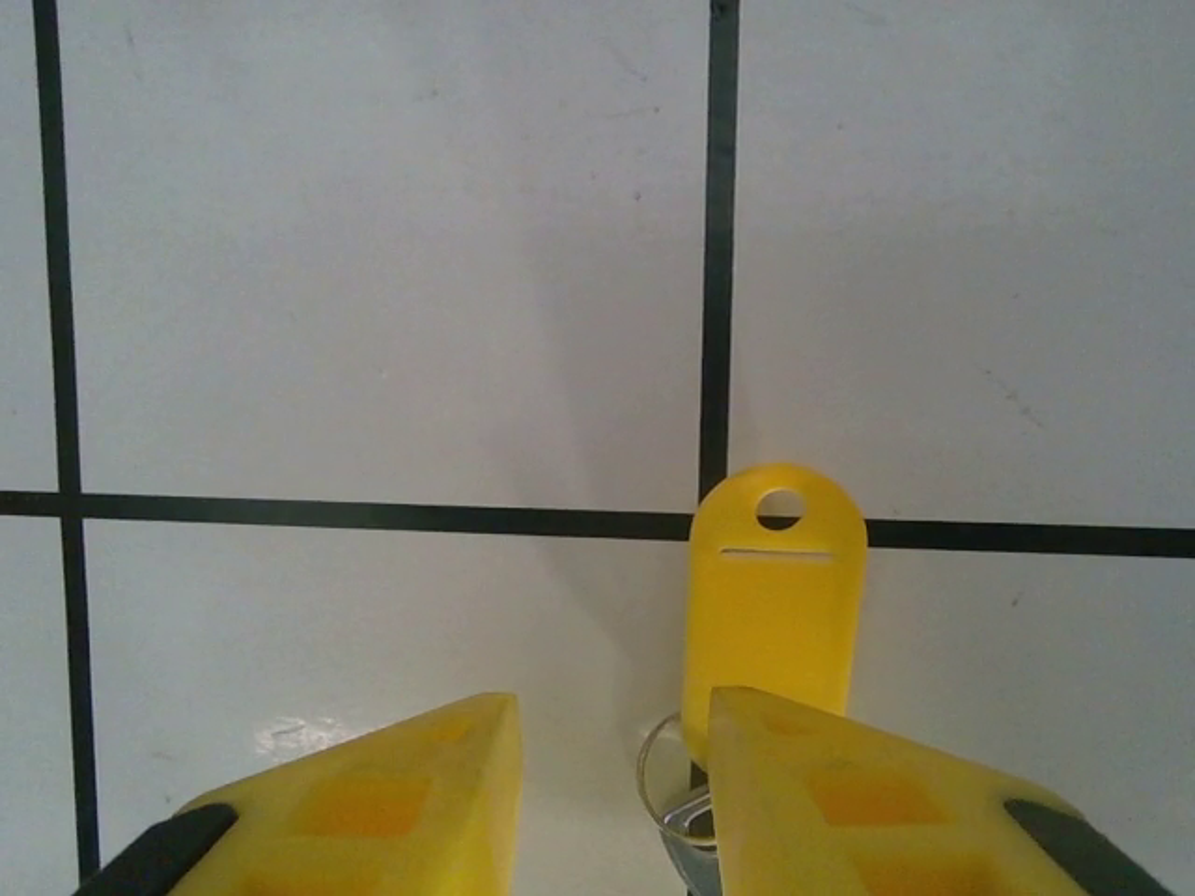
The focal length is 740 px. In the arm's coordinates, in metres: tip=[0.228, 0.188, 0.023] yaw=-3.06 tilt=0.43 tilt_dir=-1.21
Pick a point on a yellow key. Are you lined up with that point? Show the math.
Yellow key: at (775, 588)
Spot straight below the gripper: (624, 687)
Gap right in the image ≈ 0.020 m
Gap up in the image ≈ 0.016 m
Image right, in the arm's axes = (cos(yaw), sin(yaw)) = (cos(-3.06), sin(-3.06)) = (-0.997, -0.082)
Image up, in the arm's axes = (-sin(yaw), cos(yaw)) = (0.082, -0.997)
Move = gap right · image right + gap up · image up = 0.020 · (-0.997, -0.082) + 0.016 · (0.082, -0.997) = (-0.019, -0.018) m
Goal = tip + move = (0.228, 0.188) + (-0.019, -0.018) = (0.209, 0.170) m
Length of the move = √((-0.019)² + (-0.018)²) = 0.026 m
Lined up (within 0.02 m)? 0.026 ≥ 0.02, so no
